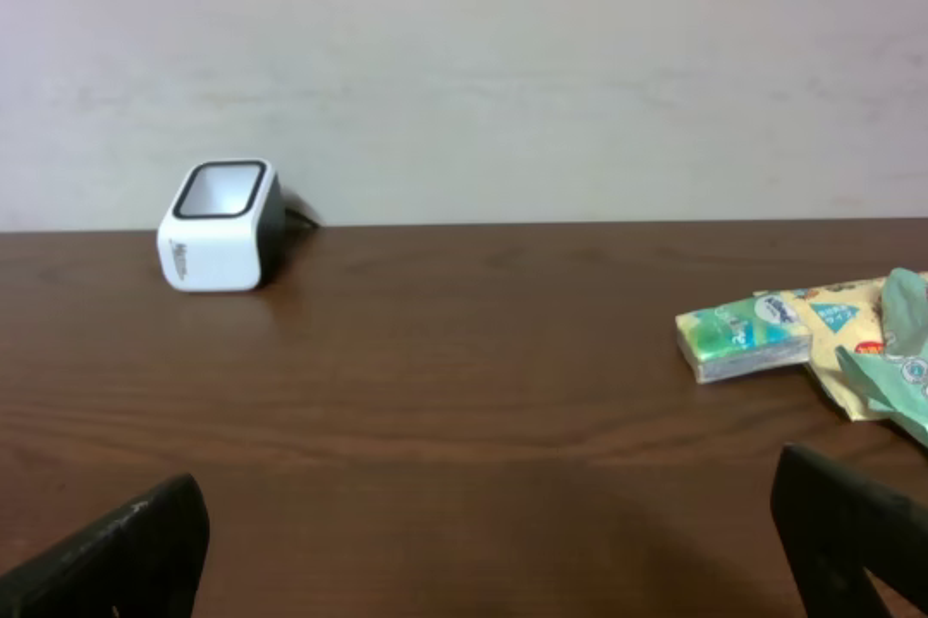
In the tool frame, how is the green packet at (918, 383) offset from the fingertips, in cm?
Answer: right by 25.5, down by 10.1 and forward by 20.0
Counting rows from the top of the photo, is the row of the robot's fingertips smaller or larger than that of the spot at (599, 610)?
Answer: Smaller.
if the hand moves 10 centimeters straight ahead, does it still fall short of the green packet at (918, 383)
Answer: Yes.
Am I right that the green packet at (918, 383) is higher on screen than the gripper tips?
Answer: Yes.
